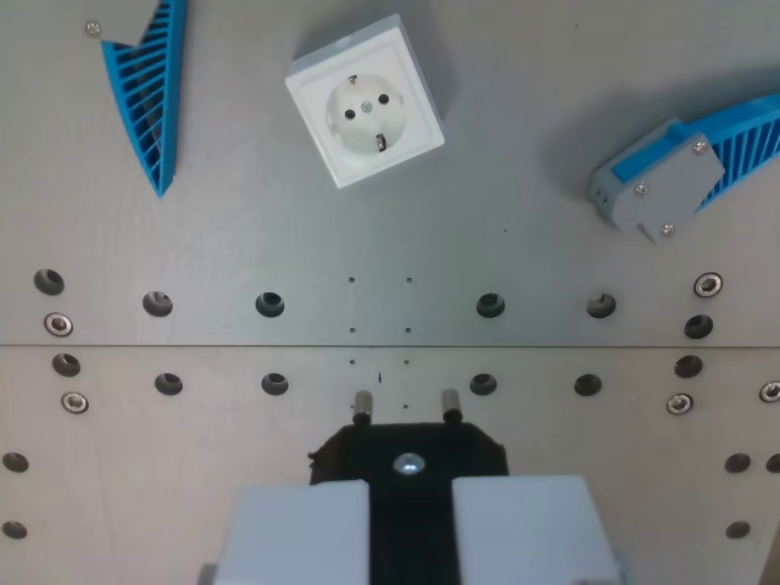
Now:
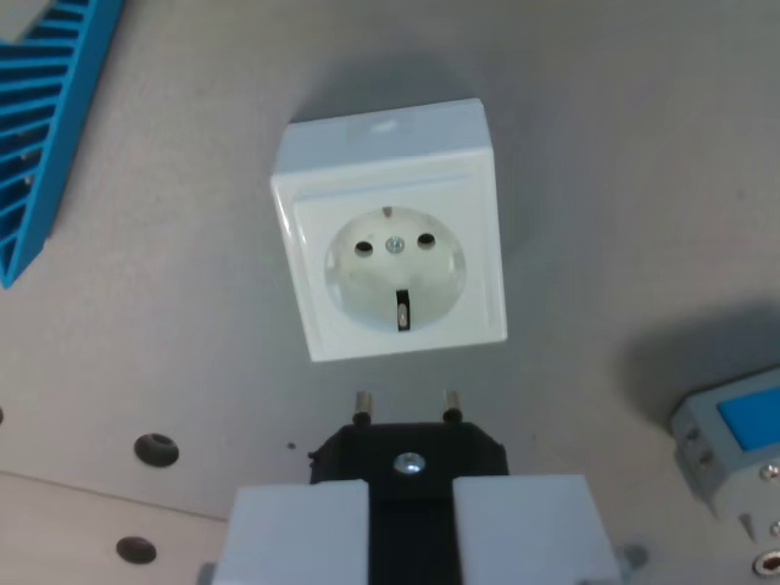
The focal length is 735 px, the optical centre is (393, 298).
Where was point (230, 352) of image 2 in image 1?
[297, 221]
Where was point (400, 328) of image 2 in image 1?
[380, 150]
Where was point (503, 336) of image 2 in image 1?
[443, 142]
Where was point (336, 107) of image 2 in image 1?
[316, 42]
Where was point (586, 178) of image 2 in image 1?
[476, 42]
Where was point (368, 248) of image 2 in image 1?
[353, 114]
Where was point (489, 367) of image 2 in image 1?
[459, 187]
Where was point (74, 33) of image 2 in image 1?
[166, 34]
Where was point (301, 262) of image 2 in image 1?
[314, 123]
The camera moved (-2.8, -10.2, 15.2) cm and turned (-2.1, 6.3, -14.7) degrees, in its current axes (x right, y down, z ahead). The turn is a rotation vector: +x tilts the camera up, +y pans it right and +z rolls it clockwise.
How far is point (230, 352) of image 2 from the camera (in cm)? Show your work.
In image 1: (297, 221)
Lens distortion: small
Corrected for the turn = (297, 221) rotated by (2.1, -6.3, 14.7) degrees = (240, 159)
Parallax in y = 159 - 352 = -193 px
Pixels from centre = 159 - 298 = -139 px
Depth = (focal length · move down - pixels from centre · move ahead) / parallax = (735 · (-10.2) - (-139) · 15.2) / (-193) = (-7497 - (-2112.8)) / (-193) = -5384.2 / (-193) = 27.9 cm
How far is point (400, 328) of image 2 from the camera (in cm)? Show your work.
In image 1: (380, 150)
Lens distortion: small
Corrected for the turn = (380, 150) rotated by (2.1, -6.3, 14.7) degrees = (341, 112)
Parallax in y = 112 - 328 = -216 px
Pixels from centre = 112 - 298 = -186 px
Depth = (focal length · move down - pixels from centre · move ahead) / parallax = (735 · (-10.2) - (-186) · 15.2) / (-216) = (-7497 - (-2827.2)) / (-216) = -4669.8 / (-216) = 21.6 cm
